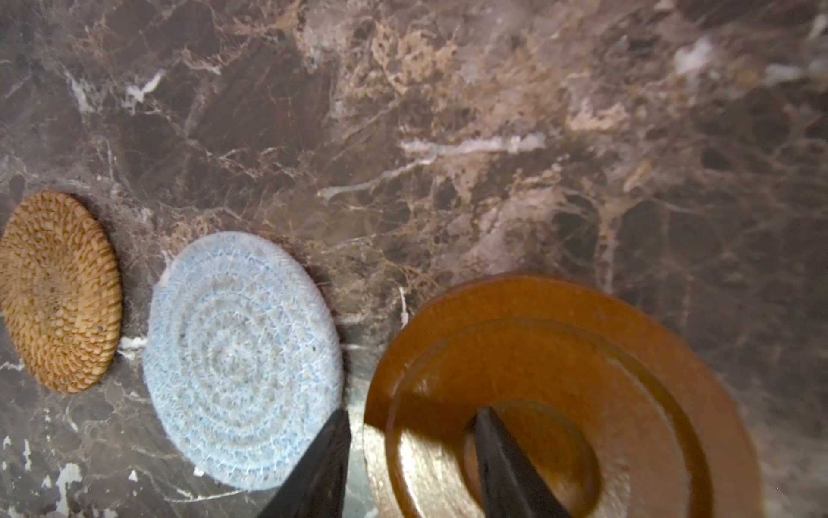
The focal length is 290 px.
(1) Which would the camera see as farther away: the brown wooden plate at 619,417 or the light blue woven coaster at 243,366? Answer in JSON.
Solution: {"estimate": "light blue woven coaster"}
